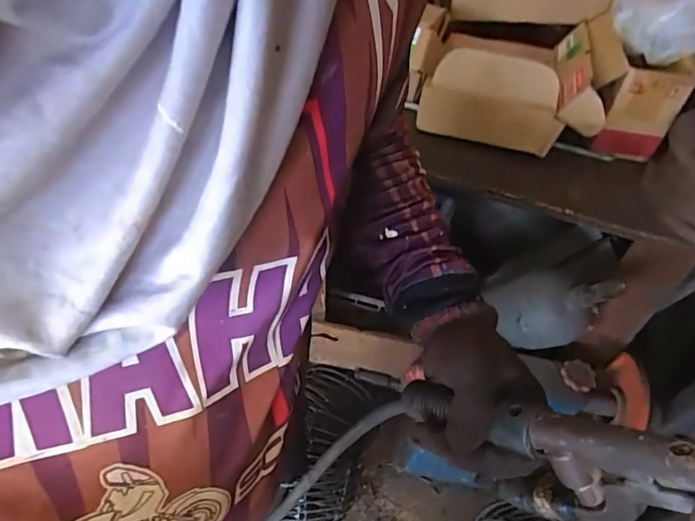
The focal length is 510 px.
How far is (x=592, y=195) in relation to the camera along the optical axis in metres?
0.837

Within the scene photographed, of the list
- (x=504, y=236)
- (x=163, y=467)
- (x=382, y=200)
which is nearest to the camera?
(x=163, y=467)

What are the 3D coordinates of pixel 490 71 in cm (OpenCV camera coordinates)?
(22.9, -29.0, 83.7)

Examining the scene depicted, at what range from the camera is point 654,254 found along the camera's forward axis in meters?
0.783

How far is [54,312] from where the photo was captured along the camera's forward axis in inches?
6.79

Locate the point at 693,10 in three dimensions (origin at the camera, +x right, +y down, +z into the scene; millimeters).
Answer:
(503, -355, 764)

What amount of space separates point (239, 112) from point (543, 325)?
0.824m

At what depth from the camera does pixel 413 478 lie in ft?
3.928

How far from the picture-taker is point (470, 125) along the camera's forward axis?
0.862m

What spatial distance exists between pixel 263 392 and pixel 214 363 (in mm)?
39

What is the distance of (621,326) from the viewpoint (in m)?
0.900

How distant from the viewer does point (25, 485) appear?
0.219 metres

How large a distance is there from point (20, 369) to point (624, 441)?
0.913ft

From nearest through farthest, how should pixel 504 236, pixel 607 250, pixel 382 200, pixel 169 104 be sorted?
pixel 169 104 < pixel 382 200 < pixel 607 250 < pixel 504 236

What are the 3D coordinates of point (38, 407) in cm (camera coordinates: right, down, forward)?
(-13.1, 6.4, 21.7)

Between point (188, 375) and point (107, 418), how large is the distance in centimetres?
4.0

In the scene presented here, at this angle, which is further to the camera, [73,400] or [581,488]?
[581,488]

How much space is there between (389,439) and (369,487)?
0.129 metres

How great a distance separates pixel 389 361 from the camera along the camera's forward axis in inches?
45.89

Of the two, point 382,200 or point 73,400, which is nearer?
point 73,400

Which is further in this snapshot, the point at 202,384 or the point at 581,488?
the point at 581,488

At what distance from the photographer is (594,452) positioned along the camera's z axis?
269 millimetres

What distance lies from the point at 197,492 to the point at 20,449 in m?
0.085
